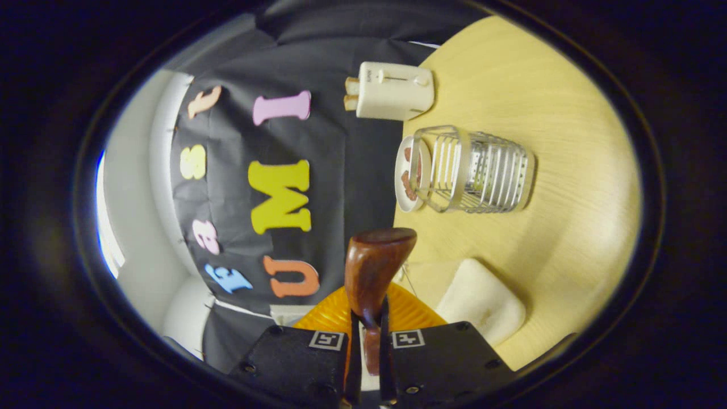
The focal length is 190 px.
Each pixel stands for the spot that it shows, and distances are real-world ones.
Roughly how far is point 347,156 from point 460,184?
720mm

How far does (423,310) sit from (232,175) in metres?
1.001

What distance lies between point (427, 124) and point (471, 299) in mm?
408

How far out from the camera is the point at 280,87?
2.021 ft

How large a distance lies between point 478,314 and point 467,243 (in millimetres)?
123

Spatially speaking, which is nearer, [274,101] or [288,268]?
[274,101]

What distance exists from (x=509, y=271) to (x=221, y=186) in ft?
3.711

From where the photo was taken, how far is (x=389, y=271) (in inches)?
3.22

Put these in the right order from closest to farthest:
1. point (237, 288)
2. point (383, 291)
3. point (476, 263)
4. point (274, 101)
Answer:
point (383, 291) < point (476, 263) < point (274, 101) < point (237, 288)

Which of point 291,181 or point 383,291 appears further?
point 291,181

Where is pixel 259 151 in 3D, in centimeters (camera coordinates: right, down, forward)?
(-50.9, -30.6, 72.0)

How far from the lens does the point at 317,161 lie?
767 millimetres

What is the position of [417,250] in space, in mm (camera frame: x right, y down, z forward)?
(134, 129, 459)

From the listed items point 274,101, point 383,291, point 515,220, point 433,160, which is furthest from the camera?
point 274,101

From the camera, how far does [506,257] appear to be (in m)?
0.153

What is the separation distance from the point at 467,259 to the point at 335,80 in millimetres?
897

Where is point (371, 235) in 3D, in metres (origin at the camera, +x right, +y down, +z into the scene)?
(0.002, 0.015, 0.085)

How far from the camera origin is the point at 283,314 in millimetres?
379

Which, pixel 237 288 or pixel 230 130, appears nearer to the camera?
pixel 230 130

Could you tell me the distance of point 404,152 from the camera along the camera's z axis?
19.51 inches

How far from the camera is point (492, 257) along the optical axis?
0.180 metres

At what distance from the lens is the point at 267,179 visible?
30.11 inches

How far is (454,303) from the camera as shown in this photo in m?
0.220
